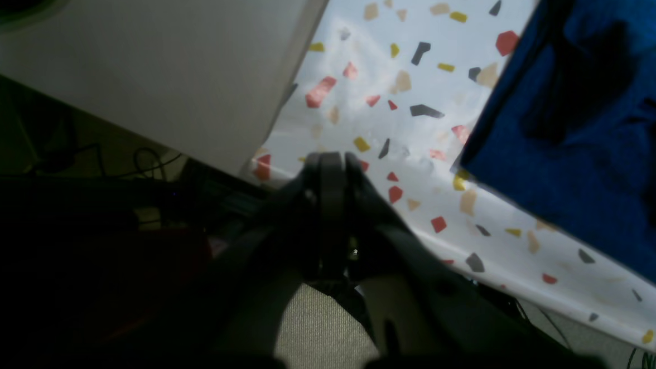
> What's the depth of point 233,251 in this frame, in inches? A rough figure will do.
3 in
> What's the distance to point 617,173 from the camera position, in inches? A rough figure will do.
7 in
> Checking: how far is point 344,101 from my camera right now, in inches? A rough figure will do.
7 in
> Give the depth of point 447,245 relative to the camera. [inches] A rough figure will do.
6 in
